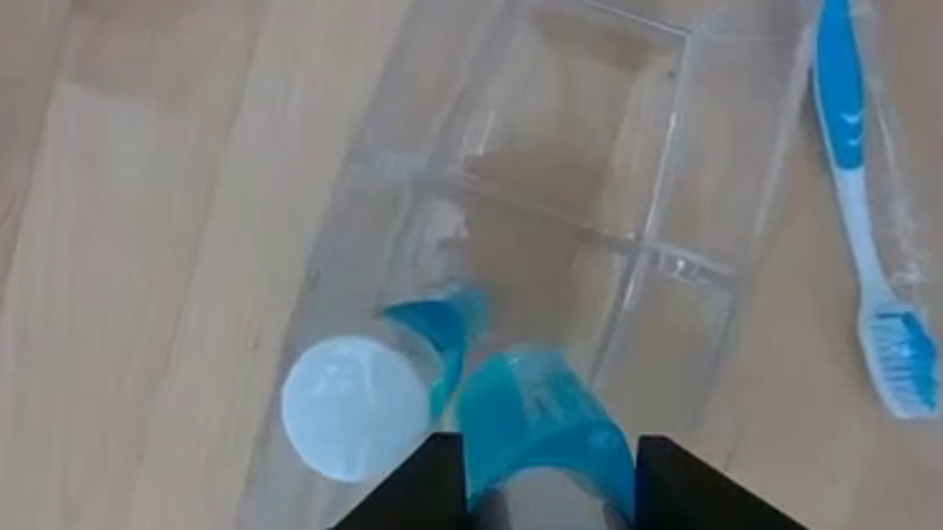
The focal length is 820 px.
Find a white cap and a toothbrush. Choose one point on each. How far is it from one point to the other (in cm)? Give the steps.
White cap: pixel (353, 400), depth ≈ 12.1 cm
Toothbrush: pixel (896, 335), depth ≈ 19.9 cm
Offset across the image ≈ 12.3 cm
Depth offset = 19.9 − 12.1 = 7.8 cm
Straight-line distance = √(offset across the image² + depth offset²) = √(12.3² + 7.8²) = 14.6 cm
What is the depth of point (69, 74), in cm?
20.6
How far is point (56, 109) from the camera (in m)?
0.21
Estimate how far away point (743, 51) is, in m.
0.20
